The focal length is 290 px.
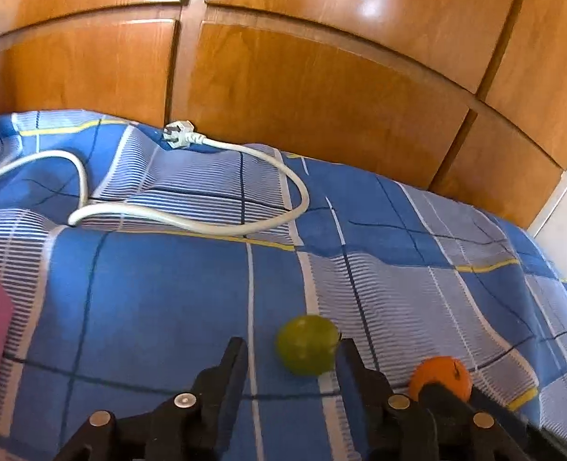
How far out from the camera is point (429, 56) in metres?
0.286

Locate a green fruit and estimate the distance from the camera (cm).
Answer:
(306,344), 13.3 cm

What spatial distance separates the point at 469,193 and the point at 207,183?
1.443 feet

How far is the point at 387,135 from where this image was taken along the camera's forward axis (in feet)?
1.168

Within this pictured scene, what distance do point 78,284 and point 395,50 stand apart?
1.246ft

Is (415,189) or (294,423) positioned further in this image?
(415,189)

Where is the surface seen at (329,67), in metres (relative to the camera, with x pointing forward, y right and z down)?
(0.292, 0.050, -0.189)

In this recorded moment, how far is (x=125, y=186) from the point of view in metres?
0.222

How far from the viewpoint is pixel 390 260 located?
0.237 meters

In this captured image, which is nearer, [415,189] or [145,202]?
[145,202]

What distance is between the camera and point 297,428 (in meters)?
0.118

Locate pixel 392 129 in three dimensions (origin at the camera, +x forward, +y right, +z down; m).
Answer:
(0.351, 0.143, -0.138)

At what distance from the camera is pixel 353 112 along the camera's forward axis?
33.1cm

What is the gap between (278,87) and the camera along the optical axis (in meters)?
0.301

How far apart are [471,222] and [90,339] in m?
0.455

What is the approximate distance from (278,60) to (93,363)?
318 mm

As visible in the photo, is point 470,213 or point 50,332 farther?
point 470,213

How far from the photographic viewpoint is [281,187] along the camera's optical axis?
0.266 m
